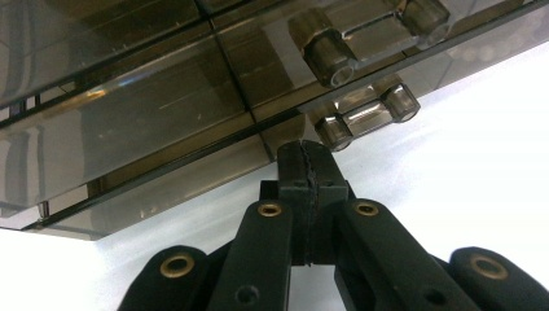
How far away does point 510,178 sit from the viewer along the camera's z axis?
101 mm

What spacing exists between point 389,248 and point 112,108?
0.067 m

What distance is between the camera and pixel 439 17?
0.065m

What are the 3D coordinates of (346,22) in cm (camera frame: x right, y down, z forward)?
(1.7, -3.2, 6.7)

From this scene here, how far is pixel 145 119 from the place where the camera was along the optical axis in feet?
0.231

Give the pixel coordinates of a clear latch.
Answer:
(365, 117)

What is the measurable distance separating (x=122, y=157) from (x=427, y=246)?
10.3cm

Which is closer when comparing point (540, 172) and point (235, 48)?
point (235, 48)

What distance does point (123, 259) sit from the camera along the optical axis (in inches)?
4.42

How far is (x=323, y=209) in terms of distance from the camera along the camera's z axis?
0.239 ft

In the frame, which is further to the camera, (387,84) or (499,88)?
(499,88)

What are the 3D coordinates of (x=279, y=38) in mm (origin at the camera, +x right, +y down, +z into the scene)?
(1, -27, 64)

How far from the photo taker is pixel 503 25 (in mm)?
84

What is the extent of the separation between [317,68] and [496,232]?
85 millimetres

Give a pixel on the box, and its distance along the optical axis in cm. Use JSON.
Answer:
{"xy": [128, 117], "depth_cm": 6.7}

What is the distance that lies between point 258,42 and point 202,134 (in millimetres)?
32

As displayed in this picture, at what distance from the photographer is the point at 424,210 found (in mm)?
102

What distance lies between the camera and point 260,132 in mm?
84

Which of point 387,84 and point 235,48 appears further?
point 387,84
